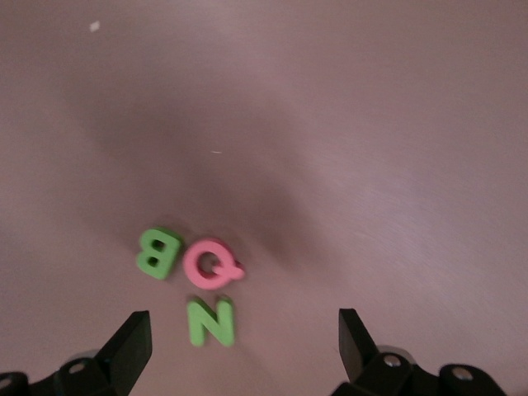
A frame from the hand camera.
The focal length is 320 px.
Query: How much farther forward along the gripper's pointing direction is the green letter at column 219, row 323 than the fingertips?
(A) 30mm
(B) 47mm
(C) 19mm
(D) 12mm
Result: B
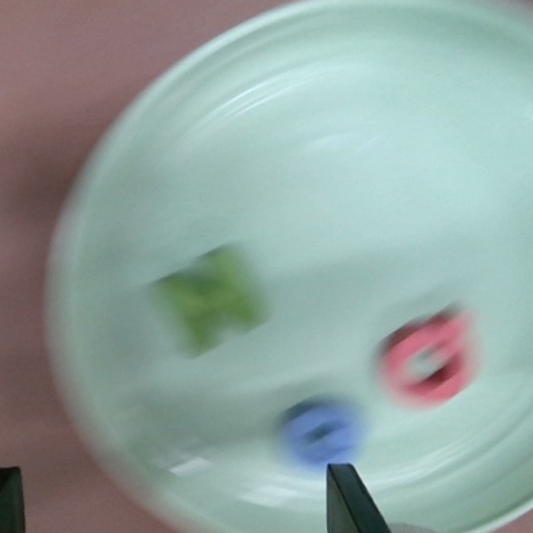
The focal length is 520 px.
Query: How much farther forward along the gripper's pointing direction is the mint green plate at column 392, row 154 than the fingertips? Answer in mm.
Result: 20mm
